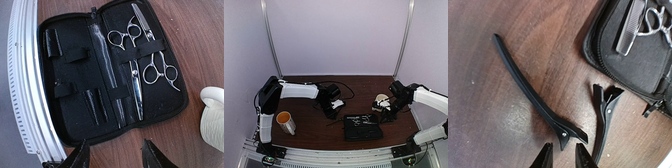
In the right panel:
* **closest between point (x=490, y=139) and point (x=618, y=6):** point (x=618, y=6)
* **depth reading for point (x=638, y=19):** 7.4cm
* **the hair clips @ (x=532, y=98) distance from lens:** 8.8cm
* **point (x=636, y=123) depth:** 10.9cm
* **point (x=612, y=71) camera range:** 8.2cm
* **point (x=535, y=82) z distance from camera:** 9.2cm
